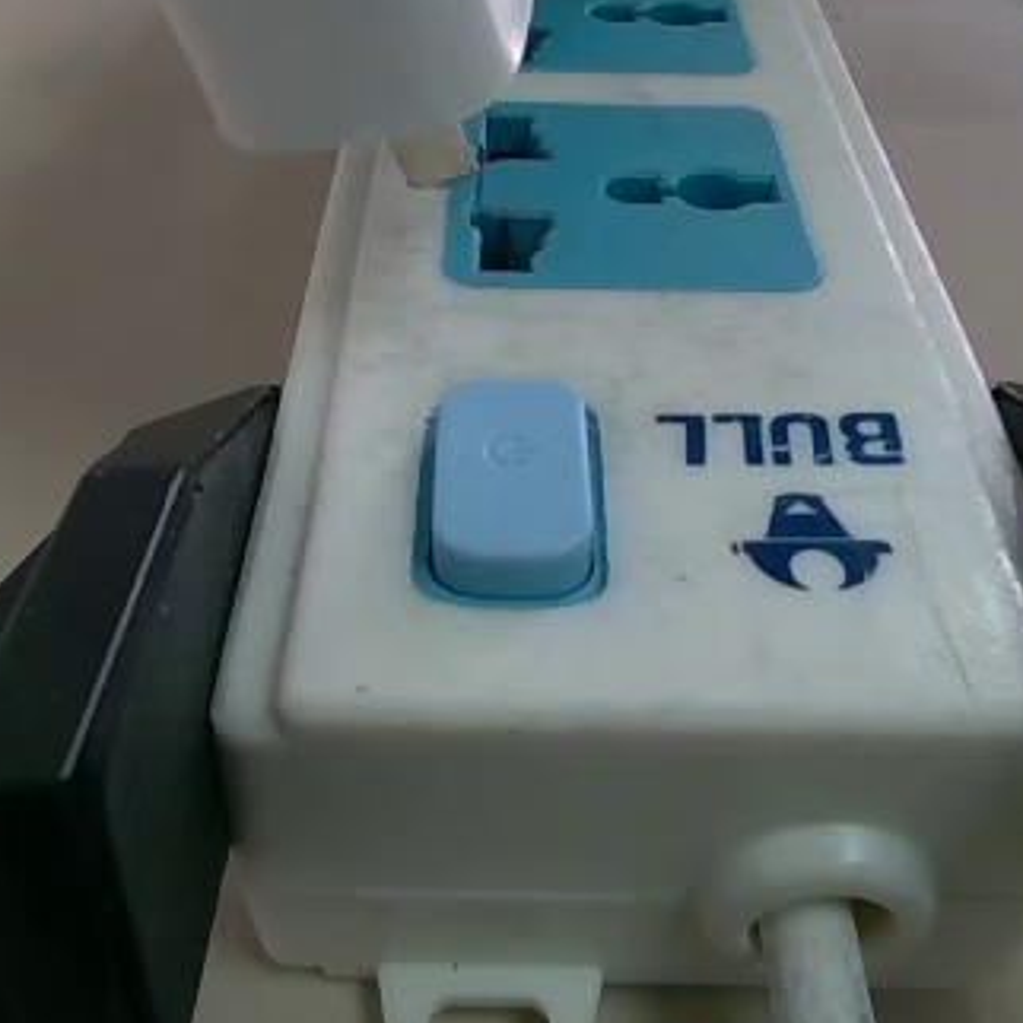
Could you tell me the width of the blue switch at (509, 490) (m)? 0.011 meters, roughly.
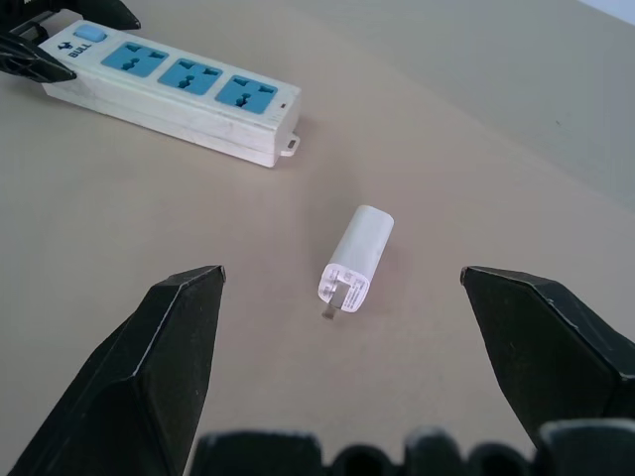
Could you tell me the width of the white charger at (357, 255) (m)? 0.023 meters, roughly.
